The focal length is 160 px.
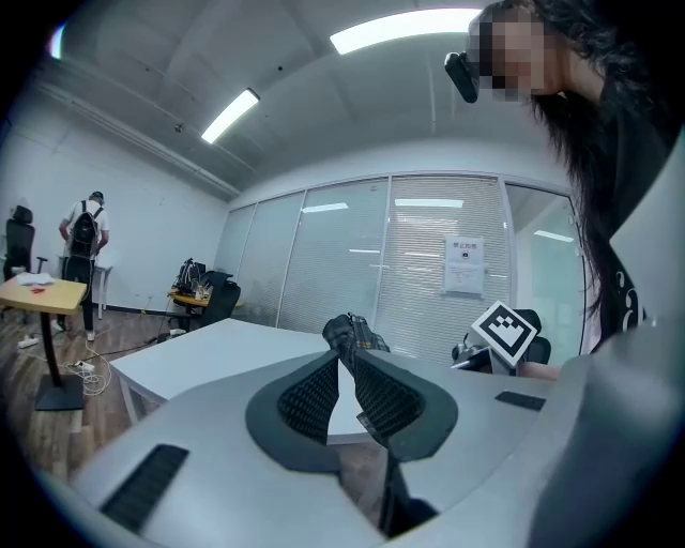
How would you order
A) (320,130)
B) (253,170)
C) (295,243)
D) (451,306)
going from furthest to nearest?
(253,170), (320,130), (295,243), (451,306)

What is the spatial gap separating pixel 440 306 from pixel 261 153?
3941 mm

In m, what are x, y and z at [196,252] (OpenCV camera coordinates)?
(-2.776, -0.398, 2.422)

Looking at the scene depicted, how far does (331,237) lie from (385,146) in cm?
134.5

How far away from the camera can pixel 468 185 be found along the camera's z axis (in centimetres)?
119.9

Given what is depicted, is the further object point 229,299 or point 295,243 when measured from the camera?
point 295,243

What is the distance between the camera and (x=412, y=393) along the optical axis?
6.2 centimetres

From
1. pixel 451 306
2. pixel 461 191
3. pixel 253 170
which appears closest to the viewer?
pixel 451 306

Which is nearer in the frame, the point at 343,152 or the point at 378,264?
the point at 378,264

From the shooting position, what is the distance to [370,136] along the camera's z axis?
1.77 metres

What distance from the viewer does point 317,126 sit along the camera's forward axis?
6.931ft

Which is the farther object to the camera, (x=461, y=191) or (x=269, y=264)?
(x=269, y=264)

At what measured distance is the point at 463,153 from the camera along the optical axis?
4.097ft

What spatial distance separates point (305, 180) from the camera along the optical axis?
205.3cm

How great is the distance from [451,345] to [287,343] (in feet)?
3.89

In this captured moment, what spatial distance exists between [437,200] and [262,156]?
3403 millimetres

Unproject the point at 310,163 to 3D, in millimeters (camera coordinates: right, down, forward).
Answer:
(-482, -1630, 2102)

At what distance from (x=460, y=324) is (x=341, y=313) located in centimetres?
100.4

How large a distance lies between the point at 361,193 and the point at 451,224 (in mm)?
965

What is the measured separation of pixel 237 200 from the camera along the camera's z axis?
9.250ft

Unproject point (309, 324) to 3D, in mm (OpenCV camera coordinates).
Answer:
(-341, 526, 1577)

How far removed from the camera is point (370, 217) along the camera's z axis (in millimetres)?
1543

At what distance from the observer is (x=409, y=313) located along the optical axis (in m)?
1.23
